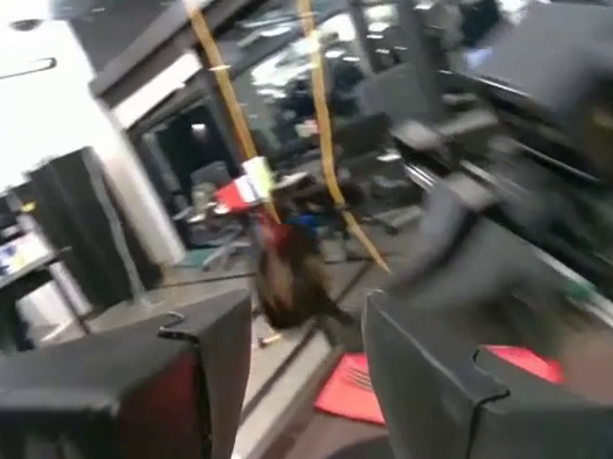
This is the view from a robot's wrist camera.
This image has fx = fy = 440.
Depth reading at the spot at pixel (86, 290) in m?
=> 4.63 m
Check whether the distance from the camera to the spot at pixel (366, 148) exceeds 1 m. Return a boolean.
=> true
I'd like the distance from the camera to the spot at pixel (167, 28). (in m)
=> 3.94 m
Which one is closer to the lens, the spot at pixel (465, 182) or the spot at pixel (48, 82), in this image?
=> the spot at pixel (465, 182)
